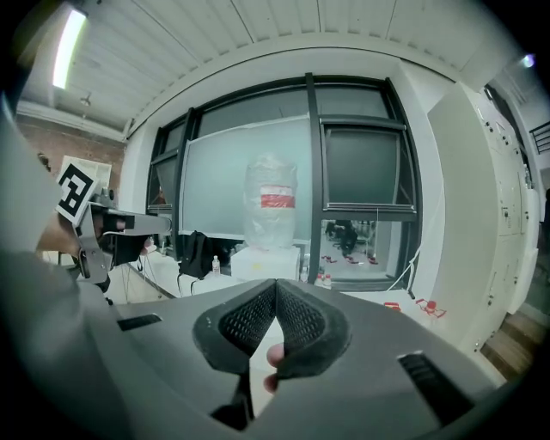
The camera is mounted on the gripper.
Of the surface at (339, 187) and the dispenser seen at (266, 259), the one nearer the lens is the dispenser seen at (266, 259).
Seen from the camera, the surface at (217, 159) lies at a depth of 53.0 inches.
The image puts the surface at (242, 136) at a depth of 49.9 inches.
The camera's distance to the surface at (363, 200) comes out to 39.5 inches.
